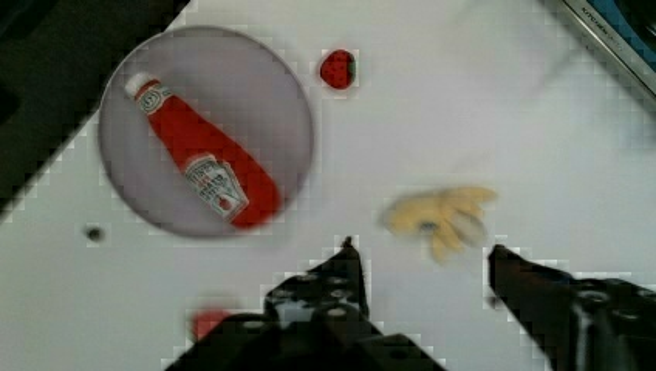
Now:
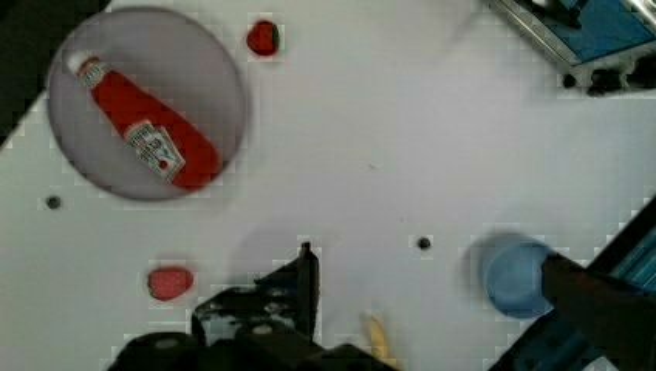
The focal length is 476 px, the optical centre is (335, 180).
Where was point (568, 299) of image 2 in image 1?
on the gripper
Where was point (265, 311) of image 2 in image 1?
on the gripper
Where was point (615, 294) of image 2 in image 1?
on the gripper
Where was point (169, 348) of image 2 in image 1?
on the gripper
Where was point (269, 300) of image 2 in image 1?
on the gripper
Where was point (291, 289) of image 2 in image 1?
on the gripper
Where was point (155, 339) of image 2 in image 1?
on the gripper
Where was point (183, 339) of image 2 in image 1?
on the gripper
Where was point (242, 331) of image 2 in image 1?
on the gripper
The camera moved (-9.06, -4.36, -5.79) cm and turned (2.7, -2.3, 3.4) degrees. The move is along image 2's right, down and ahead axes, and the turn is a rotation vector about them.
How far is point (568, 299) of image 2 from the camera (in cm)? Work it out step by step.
Same point in image 1: it moves with the camera, so can't triangulate
Depth ≈ 15.2 cm
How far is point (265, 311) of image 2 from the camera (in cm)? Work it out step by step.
Same point in image 1: it moves with the camera, so can't triangulate
Depth ≈ 11.4 cm
